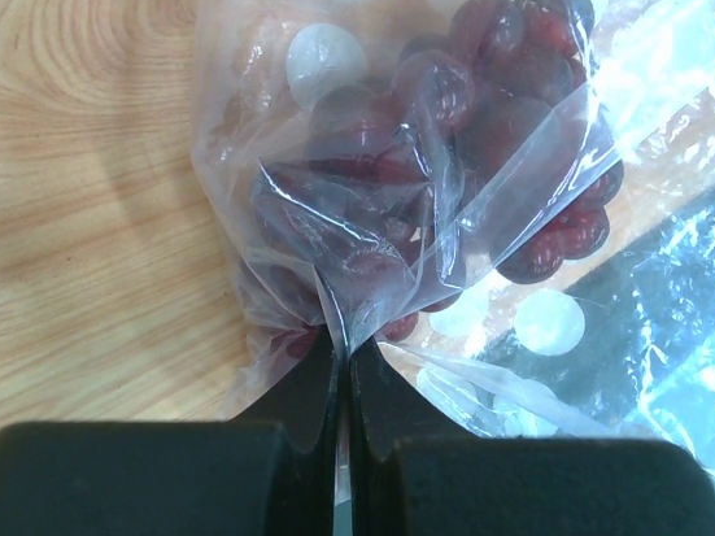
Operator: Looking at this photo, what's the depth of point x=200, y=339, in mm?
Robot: About 161 mm.
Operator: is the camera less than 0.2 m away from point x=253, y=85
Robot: Yes
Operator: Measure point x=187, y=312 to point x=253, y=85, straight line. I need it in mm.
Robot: That's roughly 71 mm.
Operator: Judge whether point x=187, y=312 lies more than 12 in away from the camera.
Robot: No
